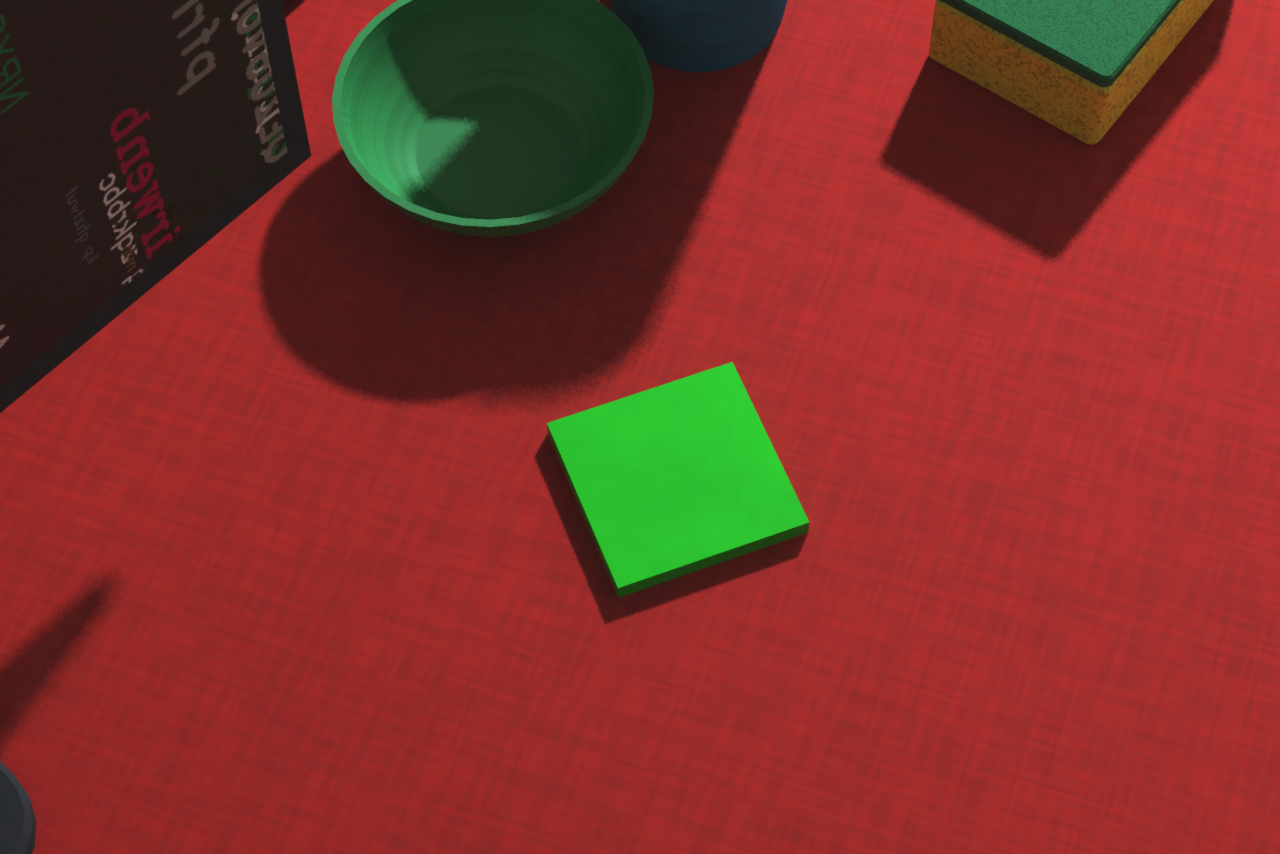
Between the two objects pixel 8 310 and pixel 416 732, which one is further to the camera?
pixel 416 732

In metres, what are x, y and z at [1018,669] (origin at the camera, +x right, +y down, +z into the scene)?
(0.119, 0.076, 0.826)

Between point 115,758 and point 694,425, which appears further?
point 694,425

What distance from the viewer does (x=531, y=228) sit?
881 millimetres

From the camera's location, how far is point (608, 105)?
3.037ft

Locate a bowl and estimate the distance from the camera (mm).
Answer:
(493,110), 938 mm

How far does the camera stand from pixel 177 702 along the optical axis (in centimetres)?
82.2

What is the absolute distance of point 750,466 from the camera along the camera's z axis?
85.7 centimetres

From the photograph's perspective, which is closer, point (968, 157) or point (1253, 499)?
point (1253, 499)

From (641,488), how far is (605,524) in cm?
1.8

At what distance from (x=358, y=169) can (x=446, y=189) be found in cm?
4.4

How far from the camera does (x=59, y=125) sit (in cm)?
72.1

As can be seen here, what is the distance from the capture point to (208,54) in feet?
2.478

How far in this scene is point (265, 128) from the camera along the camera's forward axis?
801mm

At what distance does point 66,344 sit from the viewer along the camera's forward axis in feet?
2.588

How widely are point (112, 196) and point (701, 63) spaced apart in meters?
0.263

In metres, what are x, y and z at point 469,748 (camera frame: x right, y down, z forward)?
(-0.053, 0.099, 0.813)

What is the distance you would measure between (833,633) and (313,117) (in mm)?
274
